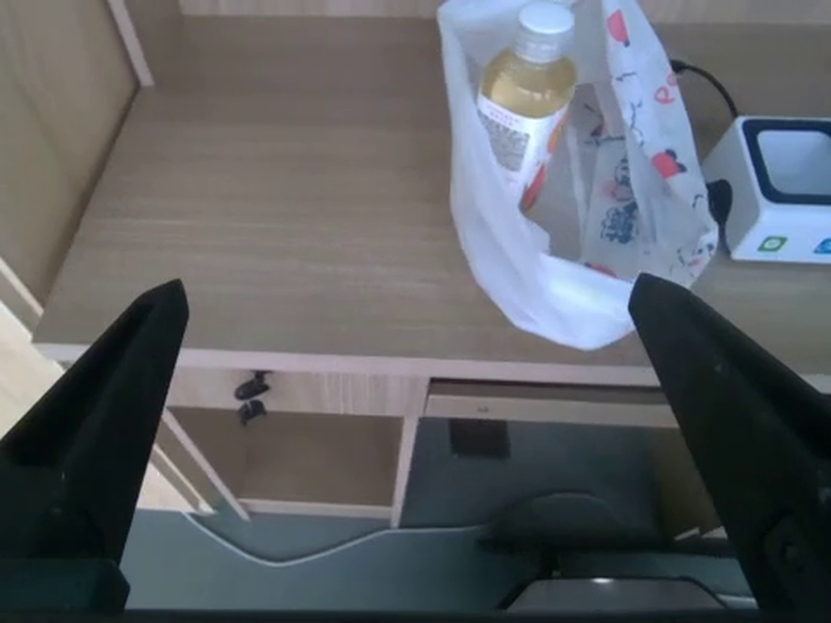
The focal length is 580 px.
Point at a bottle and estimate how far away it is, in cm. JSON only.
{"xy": [528, 85], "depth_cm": 38.6}
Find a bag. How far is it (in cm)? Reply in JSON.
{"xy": [620, 213], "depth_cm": 48.9}
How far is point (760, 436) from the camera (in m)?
0.087
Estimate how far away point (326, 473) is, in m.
0.980
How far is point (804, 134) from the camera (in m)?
0.467
